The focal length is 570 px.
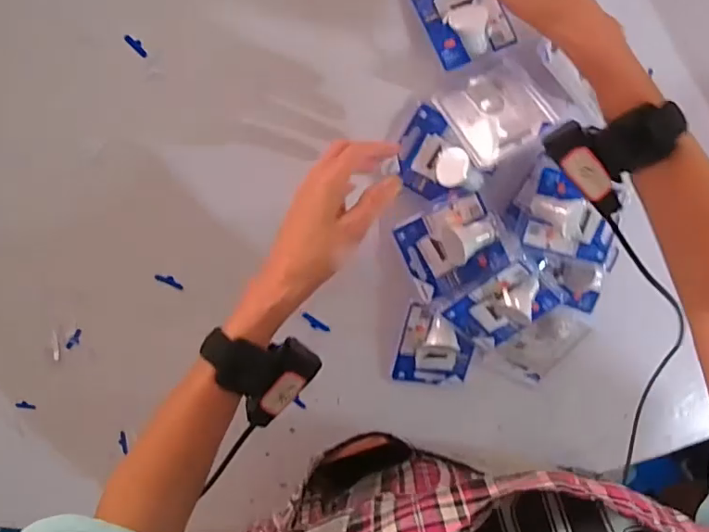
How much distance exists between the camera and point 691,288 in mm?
323

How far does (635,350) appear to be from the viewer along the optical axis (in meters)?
0.550

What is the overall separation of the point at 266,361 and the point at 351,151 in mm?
165

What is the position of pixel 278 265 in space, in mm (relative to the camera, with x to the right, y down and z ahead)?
(-53, 0, 393)

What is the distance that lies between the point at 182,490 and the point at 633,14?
0.572 m

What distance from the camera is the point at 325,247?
398 millimetres

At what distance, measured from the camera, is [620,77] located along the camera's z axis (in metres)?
0.318

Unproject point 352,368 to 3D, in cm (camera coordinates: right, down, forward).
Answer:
(-0.4, 10.2, 56.4)

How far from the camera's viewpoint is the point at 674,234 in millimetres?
326

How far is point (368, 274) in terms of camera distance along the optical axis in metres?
0.532

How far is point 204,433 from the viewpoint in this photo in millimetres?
367

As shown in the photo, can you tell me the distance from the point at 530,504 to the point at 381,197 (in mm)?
248

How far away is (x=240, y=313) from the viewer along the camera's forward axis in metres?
0.388

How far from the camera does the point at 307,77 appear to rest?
0.484m

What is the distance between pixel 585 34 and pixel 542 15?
3.1 cm

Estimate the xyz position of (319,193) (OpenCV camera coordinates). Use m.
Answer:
(-0.025, -0.051, 0.408)
